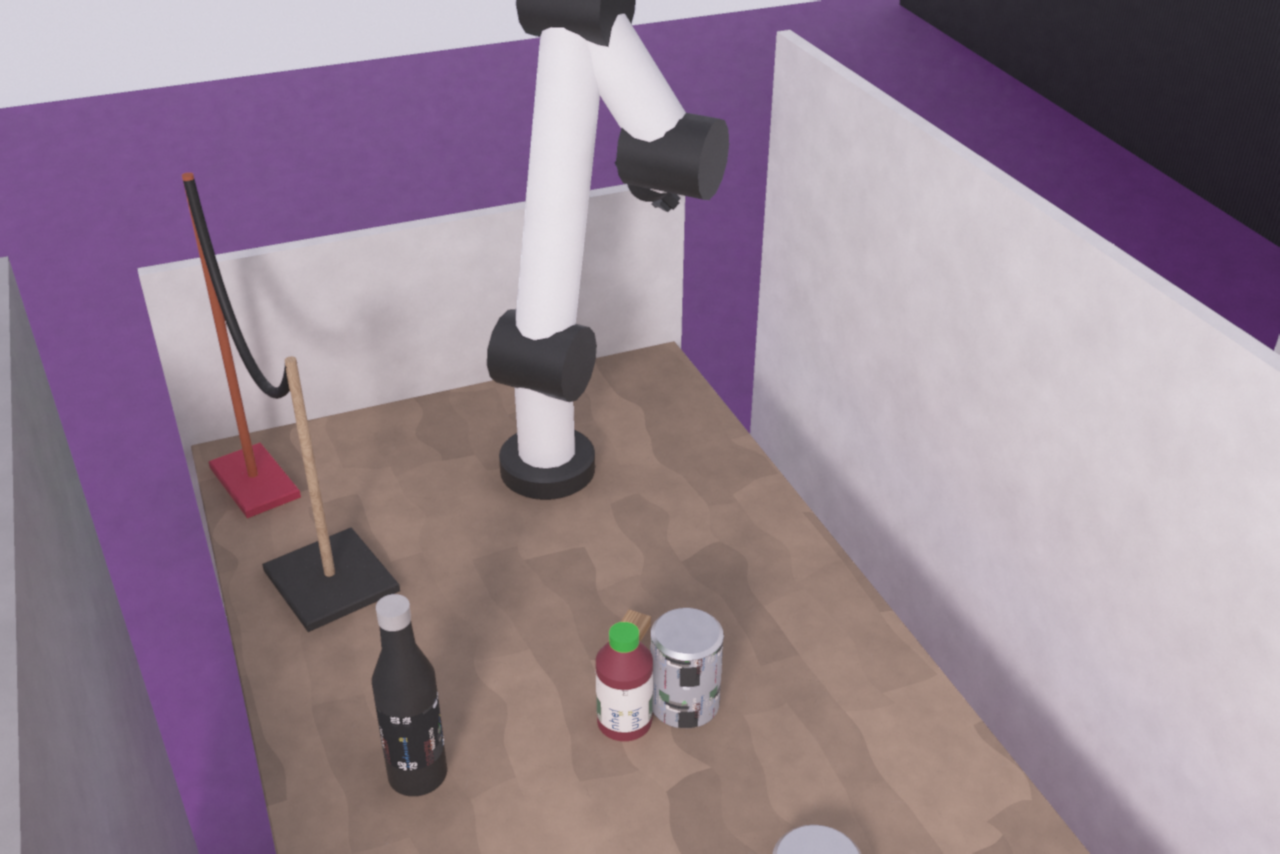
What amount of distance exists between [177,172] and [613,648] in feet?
12.397

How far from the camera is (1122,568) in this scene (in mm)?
1326

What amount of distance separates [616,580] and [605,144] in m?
3.421

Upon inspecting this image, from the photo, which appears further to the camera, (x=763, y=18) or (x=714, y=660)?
(x=763, y=18)

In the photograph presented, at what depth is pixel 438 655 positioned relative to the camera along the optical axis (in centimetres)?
142.9

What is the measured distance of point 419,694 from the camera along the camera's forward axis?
1198mm

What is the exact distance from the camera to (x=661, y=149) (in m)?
1.468

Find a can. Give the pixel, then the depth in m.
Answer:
[686, 667], 1.287 m

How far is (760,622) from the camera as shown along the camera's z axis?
1473mm

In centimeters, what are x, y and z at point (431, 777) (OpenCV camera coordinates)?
(-20.6, 34.6, 126.7)

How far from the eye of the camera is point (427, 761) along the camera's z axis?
49.25 inches

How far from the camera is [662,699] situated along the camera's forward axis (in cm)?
132.8

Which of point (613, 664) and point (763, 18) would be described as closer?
point (613, 664)

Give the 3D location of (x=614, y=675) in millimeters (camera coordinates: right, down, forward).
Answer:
(-25, 248, 1280)

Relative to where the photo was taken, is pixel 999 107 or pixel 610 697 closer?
pixel 610 697

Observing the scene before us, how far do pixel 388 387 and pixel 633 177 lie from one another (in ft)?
1.720

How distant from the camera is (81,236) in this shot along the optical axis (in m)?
4.118

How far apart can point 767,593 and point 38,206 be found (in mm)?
3644
